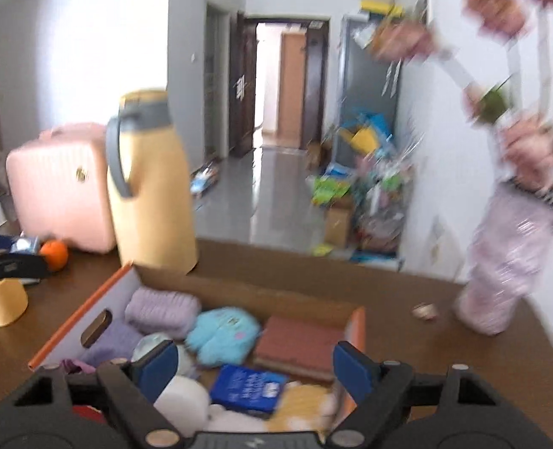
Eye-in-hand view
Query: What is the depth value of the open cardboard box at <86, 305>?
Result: I'd estimate 33.5 centimetres.
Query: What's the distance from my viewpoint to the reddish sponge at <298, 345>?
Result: The reddish sponge at <298, 345> sits about 35.9 centimetres away.
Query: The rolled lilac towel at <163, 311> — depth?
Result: I'd say 38.3 centimetres.
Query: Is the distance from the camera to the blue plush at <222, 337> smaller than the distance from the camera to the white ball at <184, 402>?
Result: No
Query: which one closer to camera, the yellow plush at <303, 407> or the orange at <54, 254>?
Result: The yellow plush is the nearer one.
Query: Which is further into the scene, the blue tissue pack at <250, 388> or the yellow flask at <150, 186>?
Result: It's the yellow flask.
